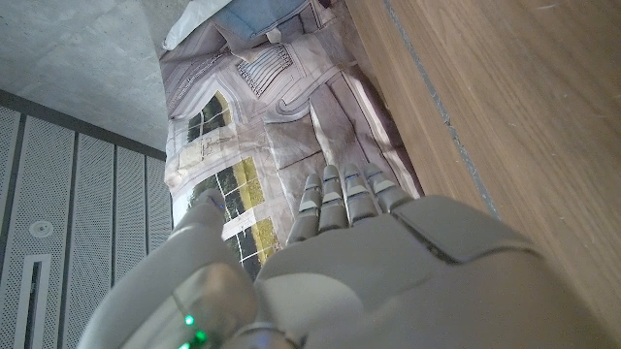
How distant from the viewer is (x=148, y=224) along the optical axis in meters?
1.368

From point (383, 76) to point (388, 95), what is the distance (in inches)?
1.87

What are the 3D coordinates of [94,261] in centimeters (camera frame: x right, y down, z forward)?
(-105.8, 37.6, 108.9)

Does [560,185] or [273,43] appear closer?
[560,185]

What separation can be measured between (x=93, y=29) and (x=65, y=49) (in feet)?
0.535

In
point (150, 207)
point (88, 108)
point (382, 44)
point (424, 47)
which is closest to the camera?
point (424, 47)

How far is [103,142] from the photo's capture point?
1.289m

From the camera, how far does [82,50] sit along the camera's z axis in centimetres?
91.1

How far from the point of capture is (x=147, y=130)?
1414mm

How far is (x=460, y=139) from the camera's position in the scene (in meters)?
0.297

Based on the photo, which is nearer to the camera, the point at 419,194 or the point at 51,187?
the point at 419,194

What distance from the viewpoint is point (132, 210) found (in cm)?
131.3

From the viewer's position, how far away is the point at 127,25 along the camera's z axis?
0.876 metres

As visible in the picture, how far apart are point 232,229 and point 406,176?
509 mm

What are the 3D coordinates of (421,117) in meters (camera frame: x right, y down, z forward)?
(0.217, -0.106, 0.407)

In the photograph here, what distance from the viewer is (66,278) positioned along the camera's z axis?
38.86 inches

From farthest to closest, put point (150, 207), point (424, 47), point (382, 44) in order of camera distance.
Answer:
point (150, 207), point (382, 44), point (424, 47)

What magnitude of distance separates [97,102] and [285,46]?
3.606 feet

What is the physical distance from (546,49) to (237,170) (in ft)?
2.119

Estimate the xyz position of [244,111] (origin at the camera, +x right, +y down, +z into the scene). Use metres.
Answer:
(-0.228, -0.233, 0.803)

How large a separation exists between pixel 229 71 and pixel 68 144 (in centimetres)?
103.8

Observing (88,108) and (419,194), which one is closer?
(419,194)

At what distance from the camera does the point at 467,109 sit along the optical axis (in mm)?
262
